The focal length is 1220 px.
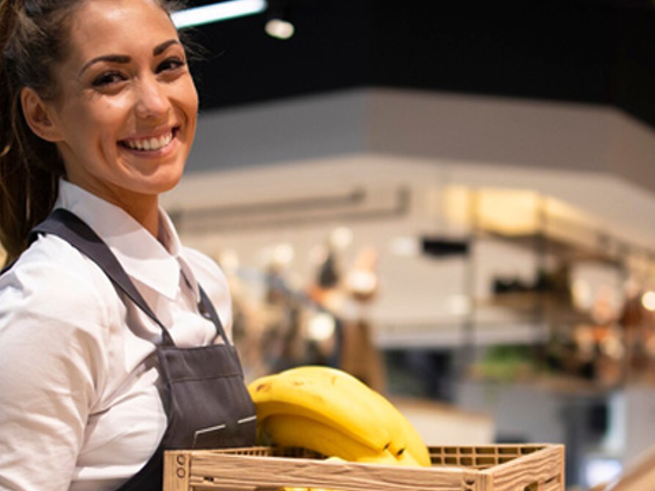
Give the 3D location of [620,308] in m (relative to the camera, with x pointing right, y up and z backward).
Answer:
(1.98, -0.42, -8.14)

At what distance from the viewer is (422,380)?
14.0m

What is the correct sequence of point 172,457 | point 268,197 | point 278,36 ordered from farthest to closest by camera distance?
point 268,197 → point 278,36 → point 172,457

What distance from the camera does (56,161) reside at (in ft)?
5.72

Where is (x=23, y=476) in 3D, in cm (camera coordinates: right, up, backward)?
(-32, -25, -133)

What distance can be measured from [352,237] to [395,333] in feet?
17.3

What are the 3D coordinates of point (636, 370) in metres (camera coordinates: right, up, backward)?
(2.14, -0.87, -8.31)

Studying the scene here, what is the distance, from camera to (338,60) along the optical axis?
6.04 metres

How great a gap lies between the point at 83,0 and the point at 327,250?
5946 mm

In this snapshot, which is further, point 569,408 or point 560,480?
point 569,408

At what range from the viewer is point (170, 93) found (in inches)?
63.6

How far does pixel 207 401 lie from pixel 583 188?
5086mm

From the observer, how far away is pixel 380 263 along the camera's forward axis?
1034 cm

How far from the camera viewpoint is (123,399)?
146 cm

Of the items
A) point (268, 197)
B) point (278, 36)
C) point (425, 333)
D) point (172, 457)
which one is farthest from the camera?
point (425, 333)

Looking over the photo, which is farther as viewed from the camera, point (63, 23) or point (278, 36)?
point (278, 36)

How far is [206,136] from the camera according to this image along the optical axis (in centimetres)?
660

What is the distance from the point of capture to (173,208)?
7.65 m

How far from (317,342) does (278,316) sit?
0.97 ft

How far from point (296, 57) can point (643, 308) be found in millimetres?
3137

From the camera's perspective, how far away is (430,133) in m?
6.01

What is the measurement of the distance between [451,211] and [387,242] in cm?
161

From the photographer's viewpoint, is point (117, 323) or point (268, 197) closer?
point (117, 323)
